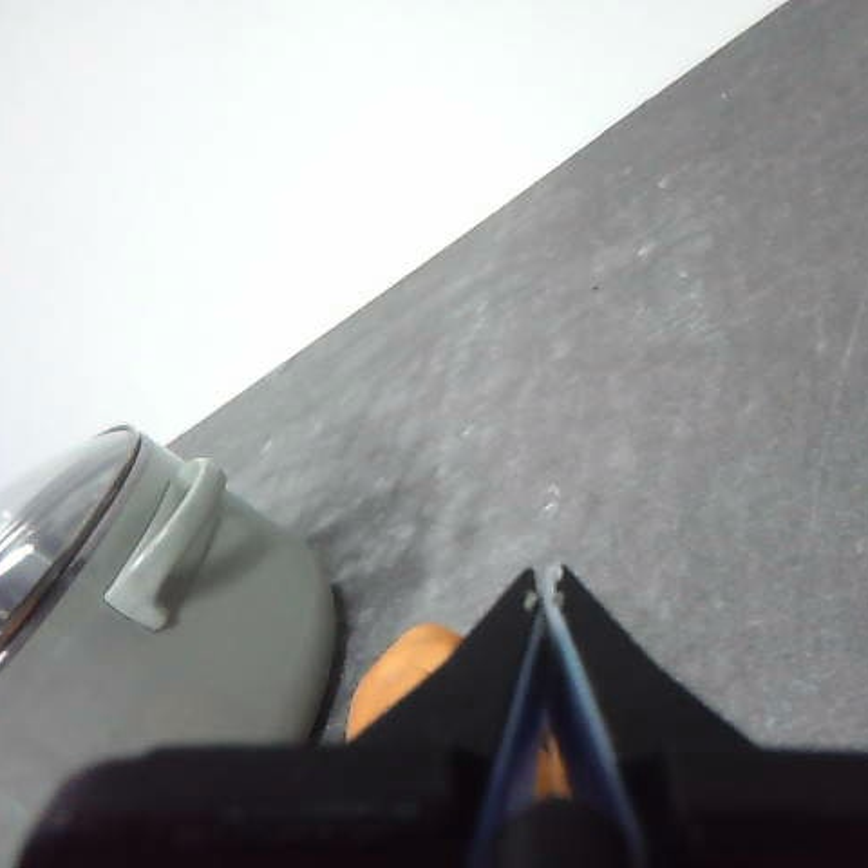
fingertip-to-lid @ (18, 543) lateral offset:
left by 0.289 m
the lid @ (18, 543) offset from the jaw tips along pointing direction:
0.284 m
